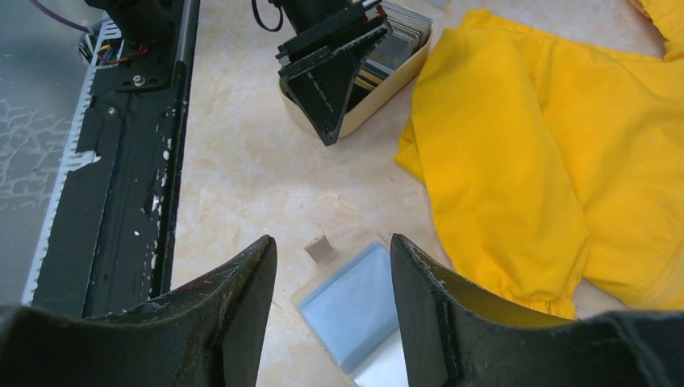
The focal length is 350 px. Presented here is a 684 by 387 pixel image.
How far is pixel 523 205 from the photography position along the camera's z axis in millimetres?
290

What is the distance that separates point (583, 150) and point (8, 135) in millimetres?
646

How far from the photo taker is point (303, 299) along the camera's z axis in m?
0.322

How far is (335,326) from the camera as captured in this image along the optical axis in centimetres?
29.9

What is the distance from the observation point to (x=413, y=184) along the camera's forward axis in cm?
36.4

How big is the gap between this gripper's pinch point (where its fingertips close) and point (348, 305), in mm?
174

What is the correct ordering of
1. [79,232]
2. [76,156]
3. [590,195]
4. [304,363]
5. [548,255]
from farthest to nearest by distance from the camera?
1. [76,156]
2. [79,232]
3. [590,195]
4. [304,363]
5. [548,255]

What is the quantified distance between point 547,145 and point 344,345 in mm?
245

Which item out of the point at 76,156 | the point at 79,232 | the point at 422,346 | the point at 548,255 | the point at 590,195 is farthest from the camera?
the point at 76,156

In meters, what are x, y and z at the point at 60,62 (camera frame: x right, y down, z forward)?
(-0.385, -0.182, 0.470)

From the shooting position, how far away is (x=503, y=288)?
295mm

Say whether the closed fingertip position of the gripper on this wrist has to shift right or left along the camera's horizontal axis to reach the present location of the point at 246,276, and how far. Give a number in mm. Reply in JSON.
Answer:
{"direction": "left", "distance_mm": 24}

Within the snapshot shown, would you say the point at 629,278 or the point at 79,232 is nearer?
the point at 629,278

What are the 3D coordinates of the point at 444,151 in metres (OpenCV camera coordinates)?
(0.098, -0.043, 0.332)

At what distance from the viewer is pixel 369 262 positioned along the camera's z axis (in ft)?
1.051

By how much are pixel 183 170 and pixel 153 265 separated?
109mm

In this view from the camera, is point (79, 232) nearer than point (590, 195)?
No

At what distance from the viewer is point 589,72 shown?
1.168 ft

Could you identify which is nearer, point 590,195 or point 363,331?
point 363,331

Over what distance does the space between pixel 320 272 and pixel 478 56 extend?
0.253 meters

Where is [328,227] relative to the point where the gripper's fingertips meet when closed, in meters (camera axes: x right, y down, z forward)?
(-0.010, 0.011, 0.202)

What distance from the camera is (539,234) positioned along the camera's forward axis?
11.09 inches

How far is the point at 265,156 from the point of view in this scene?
1.284ft

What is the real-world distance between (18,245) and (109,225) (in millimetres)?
93

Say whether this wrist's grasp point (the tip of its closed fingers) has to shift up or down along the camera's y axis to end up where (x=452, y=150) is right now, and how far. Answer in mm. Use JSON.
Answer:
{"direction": "up", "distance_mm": 64}

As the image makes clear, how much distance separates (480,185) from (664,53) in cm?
31.3

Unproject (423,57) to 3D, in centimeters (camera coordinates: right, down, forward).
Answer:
(9.1, -15.5, 38.9)
